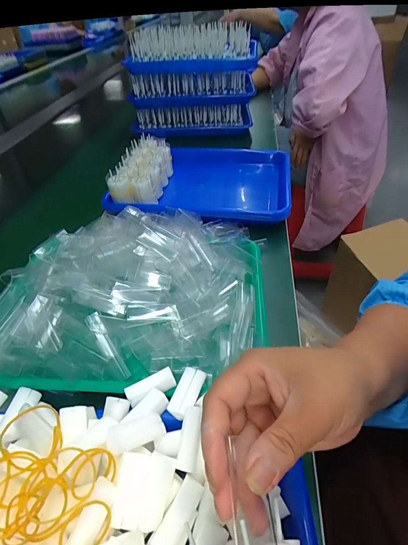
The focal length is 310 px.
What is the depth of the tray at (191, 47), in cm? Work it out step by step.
Edge pixels: (129, 51), (254, 44)
Physical span ≈ 30.2 cm
Span in the image = √((254 - 129)² + (51 - 44)²) = 125 px
Distance = focal length × physical span / span in the image = 310 × 30.2 / 125 = 74.9 cm
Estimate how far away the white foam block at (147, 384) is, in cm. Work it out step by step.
Edge pixels: (127, 398), (173, 375)
Physical span ≈ 4.9 cm
Span in the image = √((173 - 127)² + (398 - 375)²) = 51 px
Distance = focal length × physical span / span in the image = 310 × 4.9 / 51 = 29.8 cm
